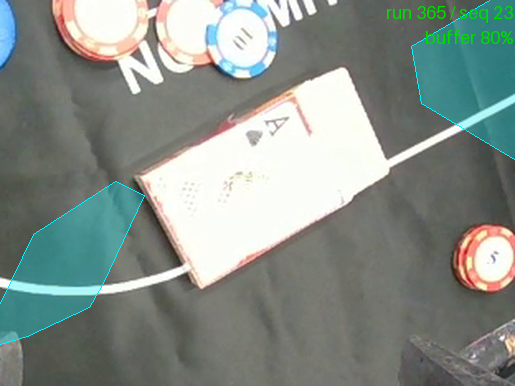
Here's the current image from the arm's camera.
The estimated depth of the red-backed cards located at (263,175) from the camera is 0.34 m.
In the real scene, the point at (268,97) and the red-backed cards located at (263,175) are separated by 0.05 m, point to point.
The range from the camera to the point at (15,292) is 0.32 m.
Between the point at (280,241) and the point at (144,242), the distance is 0.07 m.
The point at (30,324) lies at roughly 0.32 m from the camera.
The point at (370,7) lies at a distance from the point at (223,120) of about 0.11 m.
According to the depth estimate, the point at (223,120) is 0.35 m from the camera.
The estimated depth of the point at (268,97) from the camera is 0.36 m.
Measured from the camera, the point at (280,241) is 0.34 m away.
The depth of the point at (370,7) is 0.38 m.
